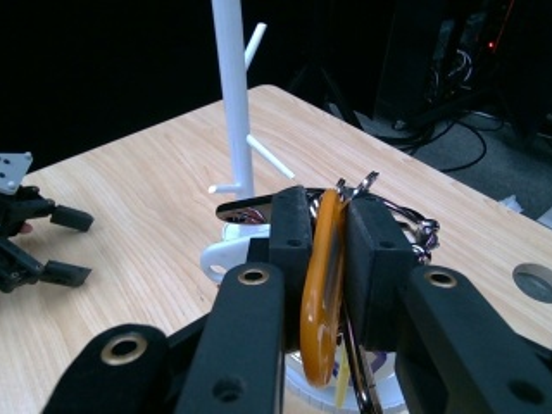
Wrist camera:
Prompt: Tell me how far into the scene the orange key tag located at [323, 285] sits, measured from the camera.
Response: Around 8.2 cm

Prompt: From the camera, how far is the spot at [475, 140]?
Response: Around 167.5 cm

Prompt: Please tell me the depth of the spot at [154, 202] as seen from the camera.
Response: Around 47.8 cm

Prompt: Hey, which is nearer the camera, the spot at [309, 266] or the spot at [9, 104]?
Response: The spot at [309, 266]

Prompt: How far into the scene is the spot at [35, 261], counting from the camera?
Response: Around 34.9 cm

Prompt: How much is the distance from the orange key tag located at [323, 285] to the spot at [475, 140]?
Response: Around 186.0 cm

